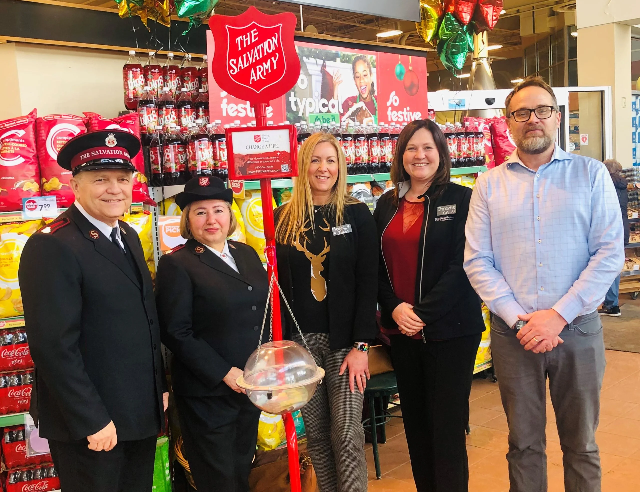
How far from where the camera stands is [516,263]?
225cm

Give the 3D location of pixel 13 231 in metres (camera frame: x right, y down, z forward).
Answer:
(-1.42, -0.07, 2.72)

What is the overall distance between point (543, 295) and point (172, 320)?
1386mm

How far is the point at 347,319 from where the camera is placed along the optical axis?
2350mm

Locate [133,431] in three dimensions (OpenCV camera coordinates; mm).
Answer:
(-616, 613, 1936)

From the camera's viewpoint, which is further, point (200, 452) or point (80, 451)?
point (200, 452)

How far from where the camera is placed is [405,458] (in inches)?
138

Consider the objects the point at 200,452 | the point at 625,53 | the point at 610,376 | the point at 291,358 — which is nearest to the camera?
the point at 291,358

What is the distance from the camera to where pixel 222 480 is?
232 cm

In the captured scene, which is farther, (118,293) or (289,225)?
(289,225)

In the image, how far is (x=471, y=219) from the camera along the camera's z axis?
2.38 meters

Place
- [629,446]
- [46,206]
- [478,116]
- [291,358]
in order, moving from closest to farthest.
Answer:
[291,358] < [46,206] < [629,446] < [478,116]

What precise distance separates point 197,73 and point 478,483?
2.71 m

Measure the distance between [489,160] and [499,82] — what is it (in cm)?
1464

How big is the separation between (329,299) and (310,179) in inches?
19.4

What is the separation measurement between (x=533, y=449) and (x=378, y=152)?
6.39ft

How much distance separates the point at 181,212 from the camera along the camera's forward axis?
10.2 feet

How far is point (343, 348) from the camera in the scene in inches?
92.5

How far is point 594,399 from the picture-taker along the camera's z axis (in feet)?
7.24

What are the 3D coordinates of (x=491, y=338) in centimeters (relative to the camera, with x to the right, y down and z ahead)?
(71, 38, 243)

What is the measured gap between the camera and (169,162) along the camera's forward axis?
2982mm

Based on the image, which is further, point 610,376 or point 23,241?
point 610,376

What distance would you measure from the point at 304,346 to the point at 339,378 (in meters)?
0.19
